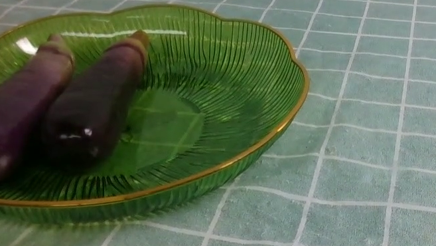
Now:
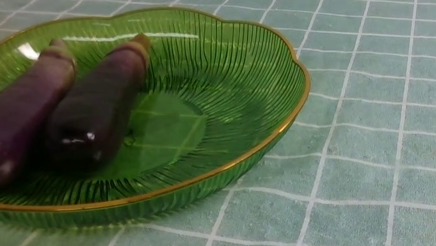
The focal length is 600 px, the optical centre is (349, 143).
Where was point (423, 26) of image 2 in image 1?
[422, 28]
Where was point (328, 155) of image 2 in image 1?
[326, 155]
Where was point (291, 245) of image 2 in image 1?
[288, 245]
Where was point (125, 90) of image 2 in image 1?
[123, 86]
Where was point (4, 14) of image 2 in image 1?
[3, 8]
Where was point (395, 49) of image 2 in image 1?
[394, 51]
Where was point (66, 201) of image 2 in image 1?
[62, 196]
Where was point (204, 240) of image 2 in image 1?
[200, 238]
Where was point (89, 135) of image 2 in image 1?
[87, 131]
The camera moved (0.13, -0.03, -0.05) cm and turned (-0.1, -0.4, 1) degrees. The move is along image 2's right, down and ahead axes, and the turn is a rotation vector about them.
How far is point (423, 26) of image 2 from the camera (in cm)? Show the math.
Same point in image 1: (422, 28)
Lens distortion: small
With the camera's turn undone = (422, 28) rotated by (0.1, 0.4, -1) degrees = (424, 26)
Parallax in x = 424 − 423 = 1 px, too small to triangulate
Depth ≈ 57.1 cm
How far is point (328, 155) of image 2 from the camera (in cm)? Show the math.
Same point in image 1: (326, 155)
Lens distortion: small
With the camera's turn undone = (326, 155) rotated by (0.1, 0.4, -1) degrees = (330, 154)
Parallax in x = 330 − 328 = 2 px, too small to triangulate
Depth ≈ 39.0 cm
